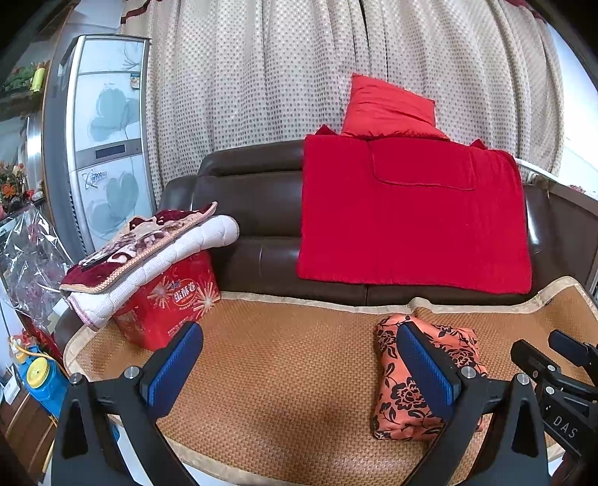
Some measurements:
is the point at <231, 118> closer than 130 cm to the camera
Yes.
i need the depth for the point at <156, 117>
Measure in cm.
About 88.6 cm from the camera.
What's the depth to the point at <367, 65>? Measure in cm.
71.8 cm from the camera.
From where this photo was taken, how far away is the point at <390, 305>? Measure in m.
I'd estimate 0.623 m.
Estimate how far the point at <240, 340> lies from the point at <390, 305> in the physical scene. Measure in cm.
Just about 42.4 cm.
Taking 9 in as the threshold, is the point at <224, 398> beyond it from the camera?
Yes.
